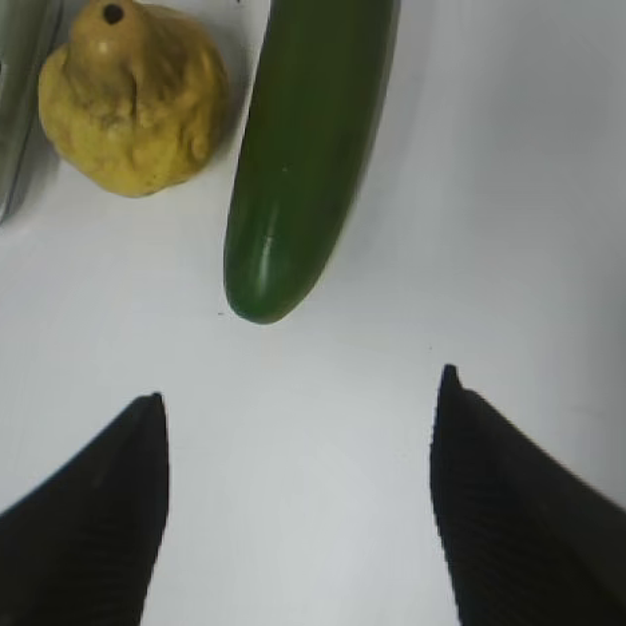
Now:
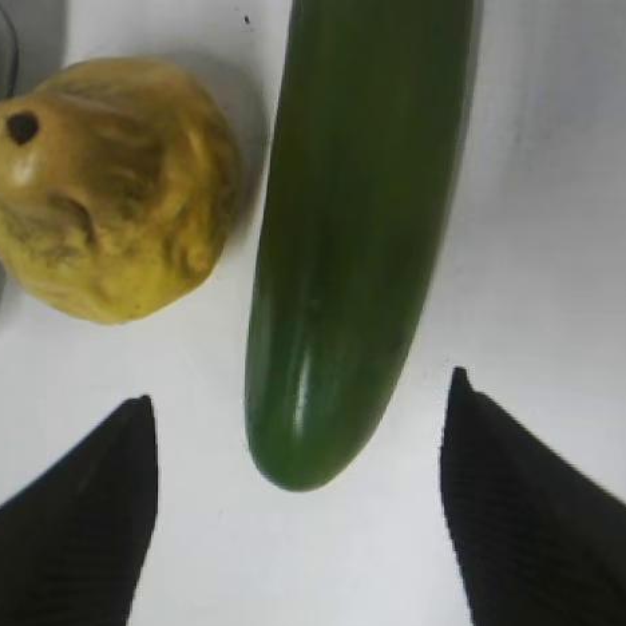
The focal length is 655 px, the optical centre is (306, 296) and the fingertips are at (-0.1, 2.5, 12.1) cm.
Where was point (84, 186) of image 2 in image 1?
[141, 64]
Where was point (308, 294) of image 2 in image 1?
[279, 165]
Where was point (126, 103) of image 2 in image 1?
[169, 22]
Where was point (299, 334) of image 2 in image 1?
[271, 192]
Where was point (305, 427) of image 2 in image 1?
[270, 267]
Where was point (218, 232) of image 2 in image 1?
[213, 133]
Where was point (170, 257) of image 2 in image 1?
[182, 139]
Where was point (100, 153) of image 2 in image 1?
[155, 42]
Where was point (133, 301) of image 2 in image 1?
[152, 171]
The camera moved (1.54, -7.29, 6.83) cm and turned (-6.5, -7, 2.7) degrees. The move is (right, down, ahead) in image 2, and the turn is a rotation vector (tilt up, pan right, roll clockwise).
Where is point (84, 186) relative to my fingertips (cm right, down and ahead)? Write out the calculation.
In image 1: (141, 64)
Lens distortion: small
Without the rotation = (141, 64) rotated by (6.5, 7, -2.7) degrees = (206, -10)
Disparity in y = -10 - 186 = -196 px
Pixels from centre = -10 - 296 = -306 px
Depth = (focal length * move down - pixels from centre * move ahead) / disparity = (655 * (-7.29) - (-306) * 6.83) / (-196) = (-4774.95 - (-2089.98)) / (-196) = -2684.97 / (-196) = 13.7 cm
Right of the camera = (x - centre x) * depth / focal length = (84 - 306) * 13.7 / 655 = -4.6 cm
Down from the camera = (y - centre y) * depth / focal length = (186 - 296) * 13.7 / 655 = -2.3 cm
From the fingertips = (right, down, depth) - fingertips = (-4.6, -2.3, 13.7) - (-0.1, 2.5, 12.1) = (-4.5, -4.8, 1.6) cm
Between the fingers? no
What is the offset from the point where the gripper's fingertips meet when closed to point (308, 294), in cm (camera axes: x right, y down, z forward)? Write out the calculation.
In image 1: (279, 165)
Lens distortion: small
Without the rotation = (279, 165) rotated by (6.5, 7, -2.7) degrees = (351, 85)
Disparity in y = 85 - 294 = -209 px
Pixels from centre = 85 - 296 = -211 px
Depth = (focal length * move down - pixels from centre * move ahead) / disparity = (655 * (-7.29) - (-211) * 6.83) / (-209) = (-4774.95 - (-1441.13)) / (-209) = -3333.82 / (-209) = 16.0 cm
Right of the camera = (x - centre x) * depth / focal length = (308 - 306) * 16.0 / 655 = 0.0 cm
Down from the camera = (y - centre y) * depth / focal length = (294 - 296) * 16.0 / 655 = 0.0 cm
From the fingertips = (right, down, depth) - fingertips = (0.0, 0.0, 16.0) - (-0.1, 2.5, 12.1) = (0.1, -2.5, 3.9) cm
Between the fingers? no
